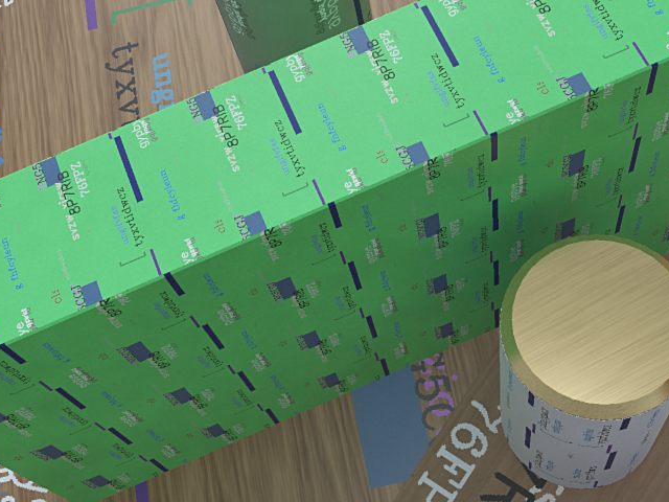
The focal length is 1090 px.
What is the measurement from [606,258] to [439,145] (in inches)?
3.13

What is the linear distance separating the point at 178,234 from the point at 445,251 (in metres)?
0.108

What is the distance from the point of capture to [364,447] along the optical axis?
48.1cm

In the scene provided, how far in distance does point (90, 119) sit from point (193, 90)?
57 mm

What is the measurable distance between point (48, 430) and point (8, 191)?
0.097 m

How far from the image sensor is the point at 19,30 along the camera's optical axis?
601 millimetres

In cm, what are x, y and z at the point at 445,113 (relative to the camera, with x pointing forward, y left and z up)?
(33.7, -3.5, 4.3)

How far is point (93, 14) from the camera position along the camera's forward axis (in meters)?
0.599

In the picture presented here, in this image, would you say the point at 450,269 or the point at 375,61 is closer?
the point at 375,61

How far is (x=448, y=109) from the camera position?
1.108 feet

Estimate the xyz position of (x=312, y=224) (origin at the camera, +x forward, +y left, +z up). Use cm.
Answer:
(33.7, 0.7, 0.8)

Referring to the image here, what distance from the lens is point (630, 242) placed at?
14.76 inches

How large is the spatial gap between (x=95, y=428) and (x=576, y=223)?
0.200 m

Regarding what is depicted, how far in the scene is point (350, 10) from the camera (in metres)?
0.489

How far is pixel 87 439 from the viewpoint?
16.48 inches

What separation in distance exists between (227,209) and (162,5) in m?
0.293

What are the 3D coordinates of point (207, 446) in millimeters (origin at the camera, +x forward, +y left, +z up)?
(480, 56, -86)

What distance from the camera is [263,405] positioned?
0.462 m

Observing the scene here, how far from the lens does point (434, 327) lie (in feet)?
1.513
